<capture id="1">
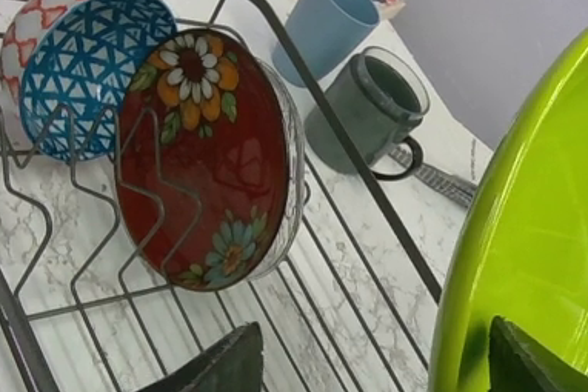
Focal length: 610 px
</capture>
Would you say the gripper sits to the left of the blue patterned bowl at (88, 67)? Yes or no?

No.

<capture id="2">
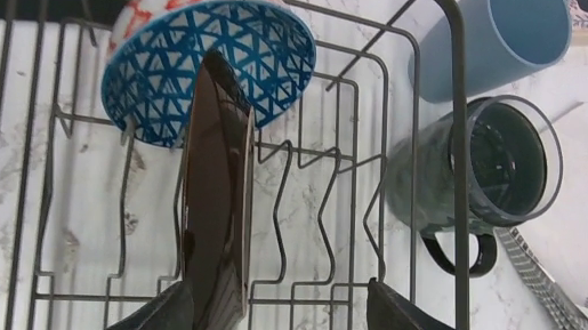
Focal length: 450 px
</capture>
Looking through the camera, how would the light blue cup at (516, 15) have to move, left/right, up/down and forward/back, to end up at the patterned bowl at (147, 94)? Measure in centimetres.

Left: 25.4 cm, down: 8.5 cm and back: 8.0 cm.

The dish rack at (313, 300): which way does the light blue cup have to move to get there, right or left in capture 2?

Left.

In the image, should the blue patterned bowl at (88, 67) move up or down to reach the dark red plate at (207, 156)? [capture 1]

Down.

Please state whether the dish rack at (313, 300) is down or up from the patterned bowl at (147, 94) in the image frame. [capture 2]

Down.

